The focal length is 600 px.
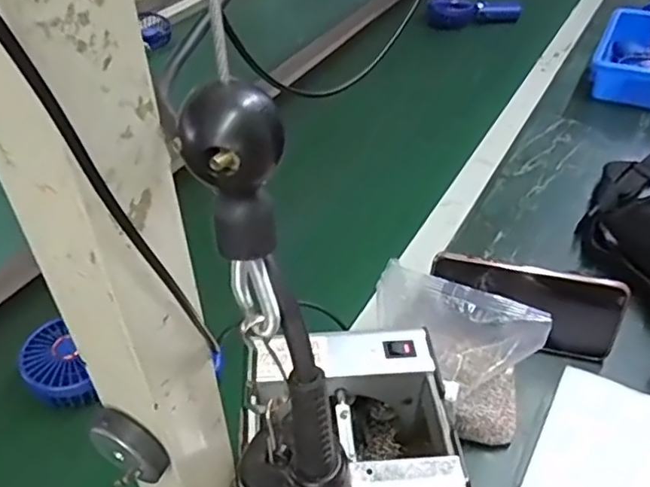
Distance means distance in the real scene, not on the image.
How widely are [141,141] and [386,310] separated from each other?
35.0 cm

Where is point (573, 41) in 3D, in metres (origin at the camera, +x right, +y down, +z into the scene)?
(0.445, -0.363, 1.107)

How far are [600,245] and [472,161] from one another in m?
0.21

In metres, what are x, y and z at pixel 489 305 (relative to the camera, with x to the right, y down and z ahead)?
(0.130, 0.050, 0.482)

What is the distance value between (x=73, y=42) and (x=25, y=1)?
0.02m

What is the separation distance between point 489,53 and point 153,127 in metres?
1.17

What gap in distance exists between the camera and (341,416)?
0.38 meters

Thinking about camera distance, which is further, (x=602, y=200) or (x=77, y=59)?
(x=602, y=200)

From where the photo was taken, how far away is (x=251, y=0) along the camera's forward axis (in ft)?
5.42

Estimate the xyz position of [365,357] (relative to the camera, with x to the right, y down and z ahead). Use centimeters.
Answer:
(2.7, 7.5, 39.6)

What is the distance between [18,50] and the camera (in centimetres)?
14.4

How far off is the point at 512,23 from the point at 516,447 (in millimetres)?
954

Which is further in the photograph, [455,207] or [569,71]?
[569,71]

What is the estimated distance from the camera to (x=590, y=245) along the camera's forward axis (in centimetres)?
69.6

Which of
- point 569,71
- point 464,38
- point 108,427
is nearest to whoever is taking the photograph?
point 108,427

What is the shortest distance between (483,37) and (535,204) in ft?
1.98

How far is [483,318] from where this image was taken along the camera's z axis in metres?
0.48

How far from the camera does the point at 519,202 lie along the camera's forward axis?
75.5 cm

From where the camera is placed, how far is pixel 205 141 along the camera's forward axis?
0.12 meters

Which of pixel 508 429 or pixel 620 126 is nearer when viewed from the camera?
pixel 508 429

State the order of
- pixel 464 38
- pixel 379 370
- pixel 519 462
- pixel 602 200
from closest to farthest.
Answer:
pixel 379 370
pixel 519 462
pixel 602 200
pixel 464 38

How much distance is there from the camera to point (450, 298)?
49.1cm

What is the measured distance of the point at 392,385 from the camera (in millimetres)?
396
